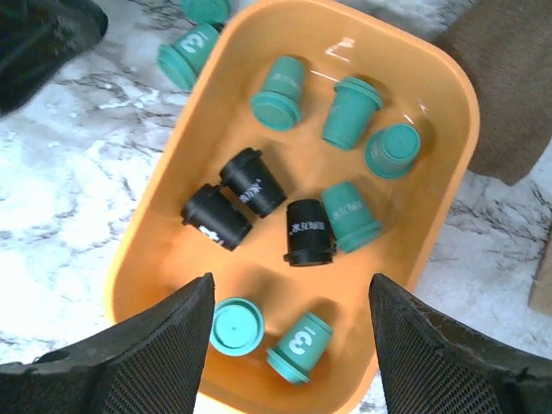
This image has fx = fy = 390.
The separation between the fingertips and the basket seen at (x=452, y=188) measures 12.9 centimetres.
